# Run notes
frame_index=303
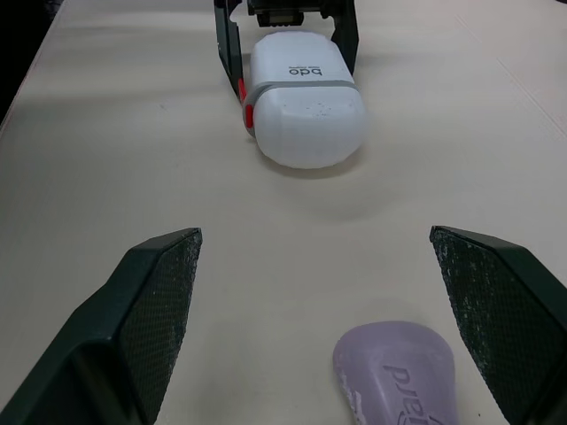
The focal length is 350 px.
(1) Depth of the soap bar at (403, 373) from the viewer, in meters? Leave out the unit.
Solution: 0.127
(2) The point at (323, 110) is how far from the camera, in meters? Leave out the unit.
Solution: 0.195
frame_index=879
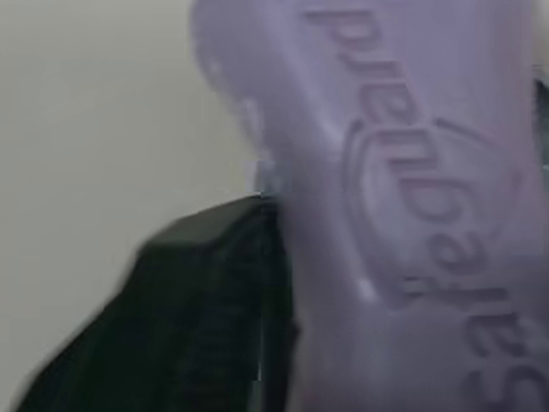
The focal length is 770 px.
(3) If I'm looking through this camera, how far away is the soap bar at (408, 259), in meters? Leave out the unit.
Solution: 0.084
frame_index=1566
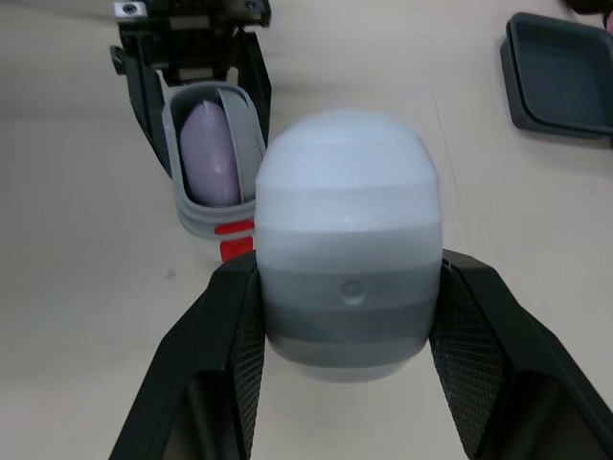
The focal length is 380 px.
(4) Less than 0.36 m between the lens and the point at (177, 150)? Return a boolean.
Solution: True
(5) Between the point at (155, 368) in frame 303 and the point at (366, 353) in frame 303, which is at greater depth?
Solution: point at (366, 353) in frame 303
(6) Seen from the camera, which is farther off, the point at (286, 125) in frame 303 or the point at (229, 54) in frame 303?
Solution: point at (229, 54) in frame 303
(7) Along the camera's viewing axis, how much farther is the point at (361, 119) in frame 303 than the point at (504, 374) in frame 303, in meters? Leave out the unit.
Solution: 0.132
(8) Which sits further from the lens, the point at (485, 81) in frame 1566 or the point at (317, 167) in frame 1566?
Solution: point at (485, 81) in frame 1566
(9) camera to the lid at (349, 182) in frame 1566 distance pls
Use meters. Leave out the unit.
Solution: 0.077
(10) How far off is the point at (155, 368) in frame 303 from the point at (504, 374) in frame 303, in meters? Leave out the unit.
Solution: 0.071
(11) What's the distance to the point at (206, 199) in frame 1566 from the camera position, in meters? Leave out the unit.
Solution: 0.163
